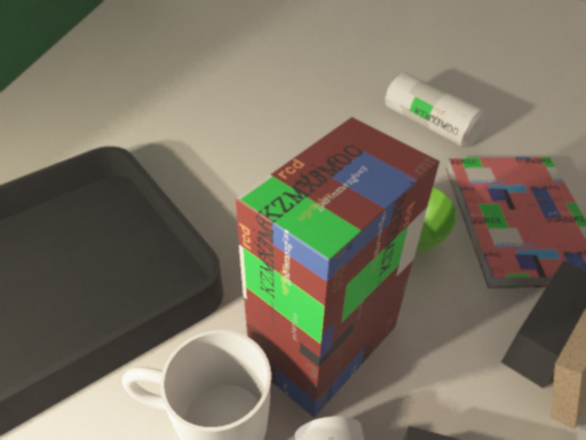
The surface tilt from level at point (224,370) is 86°.
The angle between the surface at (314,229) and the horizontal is 0°.
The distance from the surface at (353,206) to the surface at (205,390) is 0.235m.
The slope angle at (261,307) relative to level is 90°.
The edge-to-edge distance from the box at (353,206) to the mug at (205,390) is 0.014m.
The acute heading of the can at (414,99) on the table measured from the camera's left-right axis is 46°.
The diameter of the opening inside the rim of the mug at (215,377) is 0.076m.
